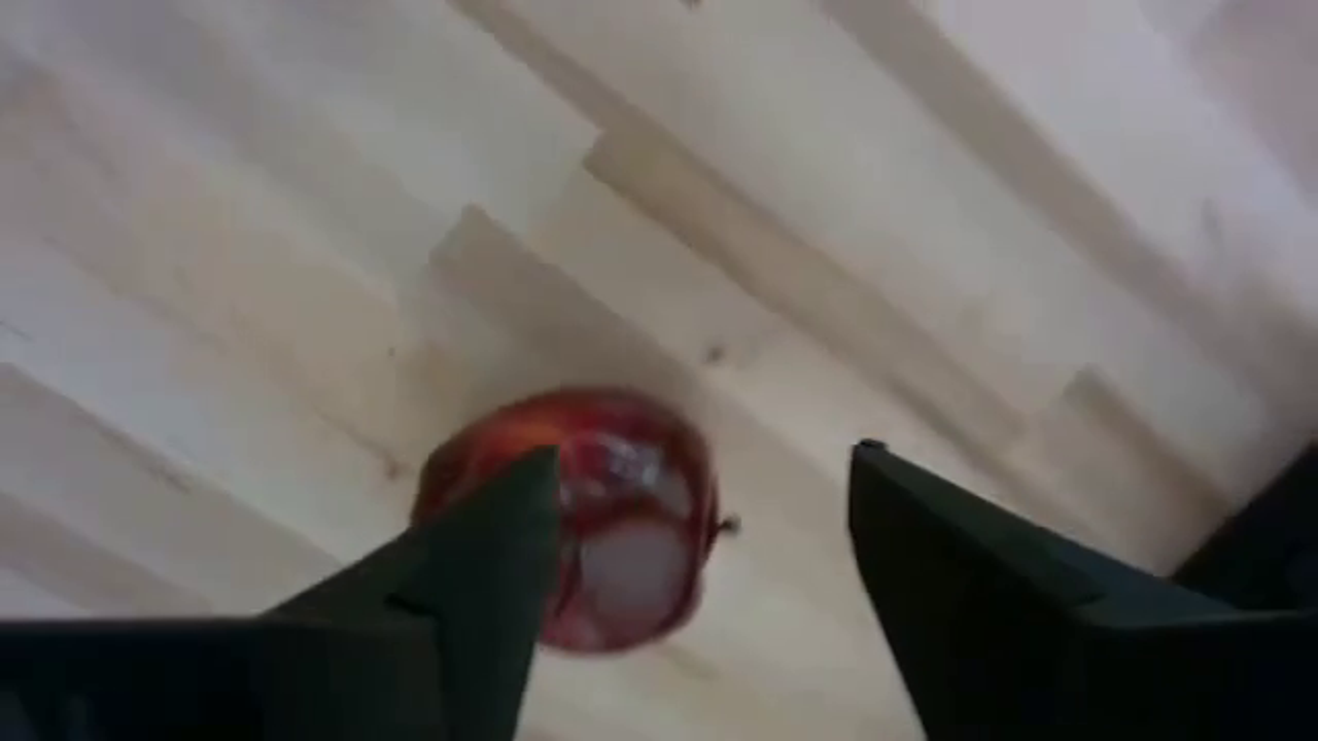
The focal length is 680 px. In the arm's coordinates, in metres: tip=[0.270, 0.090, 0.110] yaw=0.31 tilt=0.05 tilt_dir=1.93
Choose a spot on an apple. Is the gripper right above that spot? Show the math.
Apple: at (577, 513)
Where the gripper would land: (687, 310)
Offset right in the image ≈ -0.030 m
Offset up in the image ≈ -0.038 m
Image right, in the arm's axes = (cos(yaw), sin(yaw)) = (cos(0.31), sin(0.31)) = (0.952, 0.305)
Image up, in the arm's axes = (-sin(yaw), cos(yaw)) = (-0.305, 0.952)
Move = offset right × image right + offset up × image up = -0.030 × (0.952, 0.305) + (-0.038) × (-0.305, 0.952) = (-0.017, -0.045) m
Target = tip + move = (0.270, 0.090) + (-0.017, -0.045) = (0.253, 0.045) m
Distance to move = √((-0.017)² + (-0.045)²) = 0.048 m
Lined up (within 0.02 m)? 0.048 ≥ 0.02, so no
